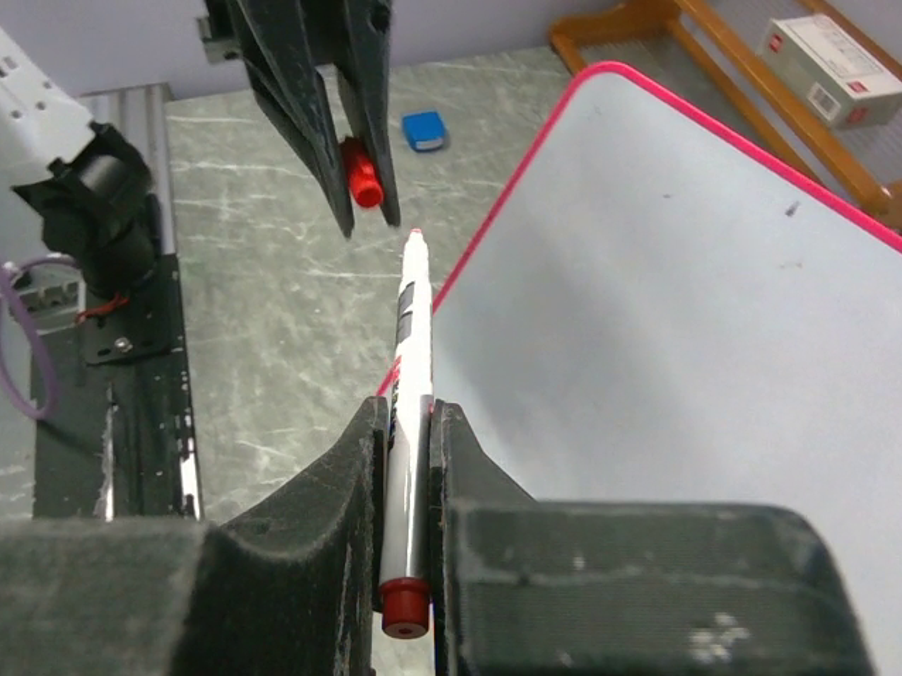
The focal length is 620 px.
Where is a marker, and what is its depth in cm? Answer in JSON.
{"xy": [405, 495], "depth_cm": 11.4}
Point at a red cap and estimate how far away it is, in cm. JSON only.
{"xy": [405, 593], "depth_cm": 9.9}
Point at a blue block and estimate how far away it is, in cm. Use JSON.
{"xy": [422, 123], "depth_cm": 69.6}
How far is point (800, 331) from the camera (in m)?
0.297
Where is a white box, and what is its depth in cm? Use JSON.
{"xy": [854, 95], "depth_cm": 46.9}
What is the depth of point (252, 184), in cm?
65.5
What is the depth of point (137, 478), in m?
0.467
